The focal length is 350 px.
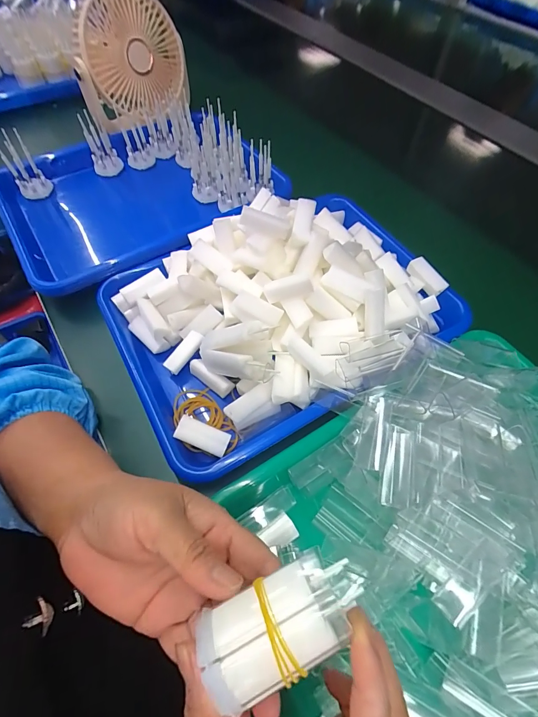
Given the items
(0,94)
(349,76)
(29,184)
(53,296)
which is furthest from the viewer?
(349,76)

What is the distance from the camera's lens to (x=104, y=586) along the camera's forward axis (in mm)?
192

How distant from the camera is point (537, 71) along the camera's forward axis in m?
1.064

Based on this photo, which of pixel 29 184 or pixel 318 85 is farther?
pixel 318 85

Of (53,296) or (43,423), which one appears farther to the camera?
(53,296)

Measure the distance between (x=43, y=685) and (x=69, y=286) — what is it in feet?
1.048

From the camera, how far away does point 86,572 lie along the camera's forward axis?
0.192 meters

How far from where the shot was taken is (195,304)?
369 millimetres

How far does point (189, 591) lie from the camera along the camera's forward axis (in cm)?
19.6

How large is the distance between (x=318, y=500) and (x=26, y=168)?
52.8 cm

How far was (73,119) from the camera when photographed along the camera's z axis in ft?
1.841

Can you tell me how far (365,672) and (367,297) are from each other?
0.251 metres

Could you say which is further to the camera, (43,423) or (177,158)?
(177,158)

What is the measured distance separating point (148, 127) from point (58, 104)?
0.758 feet

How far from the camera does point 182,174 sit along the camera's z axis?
50.5 centimetres

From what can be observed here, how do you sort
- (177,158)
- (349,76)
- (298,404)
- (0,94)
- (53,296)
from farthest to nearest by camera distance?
(349,76), (0,94), (177,158), (53,296), (298,404)

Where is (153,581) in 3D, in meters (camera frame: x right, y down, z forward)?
(-0.064, 0.125, 0.196)

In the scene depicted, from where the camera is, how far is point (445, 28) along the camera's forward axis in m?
0.948

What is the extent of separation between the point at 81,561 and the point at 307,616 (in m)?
0.126

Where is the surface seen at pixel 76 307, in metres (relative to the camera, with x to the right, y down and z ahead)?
(-0.212, -0.057, 0.387)

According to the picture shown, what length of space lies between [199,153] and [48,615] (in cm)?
53.8

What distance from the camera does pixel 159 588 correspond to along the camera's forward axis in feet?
0.643

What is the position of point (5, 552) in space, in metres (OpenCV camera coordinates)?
(-0.141, 0.104, 0.189)
